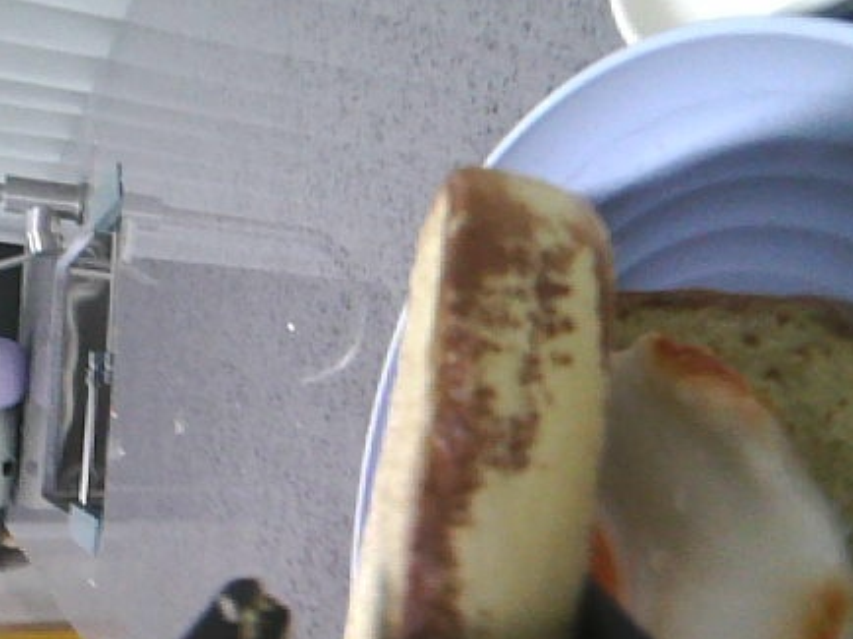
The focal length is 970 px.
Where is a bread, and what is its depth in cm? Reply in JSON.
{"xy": [474, 561], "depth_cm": 9.2}
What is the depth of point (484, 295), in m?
0.095
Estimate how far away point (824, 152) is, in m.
0.160
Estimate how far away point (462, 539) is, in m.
0.092
